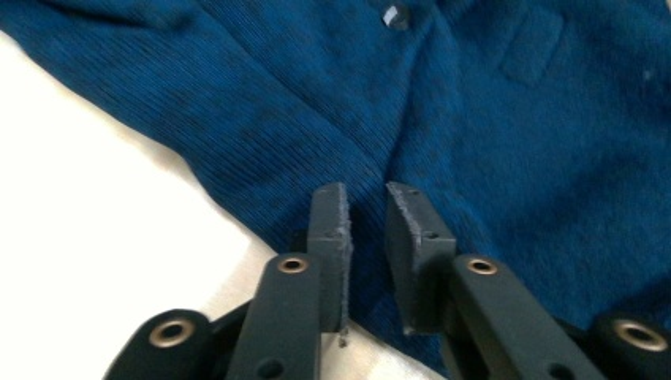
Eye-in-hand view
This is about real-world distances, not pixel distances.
The spot at (260, 214) and the spot at (383, 86) sit about 6.9 centimetres from each other.
The spot at (64, 273) lies at roughly 10.9 centimetres from the camera.
Measured from the camera, the spot at (341, 35) is 14.4 centimetres away.
Measured from the camera, the spot at (420, 184) is 11.2 centimetres away.
Seen from the camera, the spot at (383, 86) lies at a depth of 13.0 centimetres.
The spot at (228, 136) has a depth from the camera of 10.4 centimetres.
